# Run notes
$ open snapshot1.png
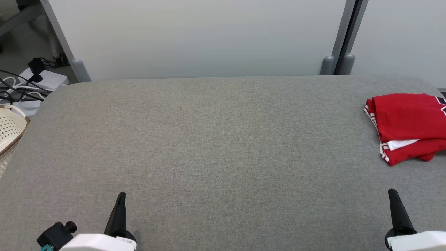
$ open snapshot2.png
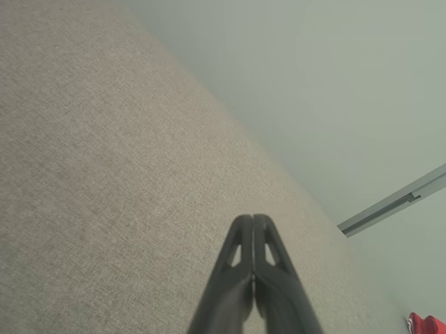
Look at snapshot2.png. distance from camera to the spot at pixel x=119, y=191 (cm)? 23.9
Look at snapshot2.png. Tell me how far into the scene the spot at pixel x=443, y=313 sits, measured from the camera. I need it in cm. 102.5
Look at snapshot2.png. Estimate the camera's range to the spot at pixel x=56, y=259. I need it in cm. 18.4
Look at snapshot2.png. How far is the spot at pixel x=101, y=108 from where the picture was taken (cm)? 27.5
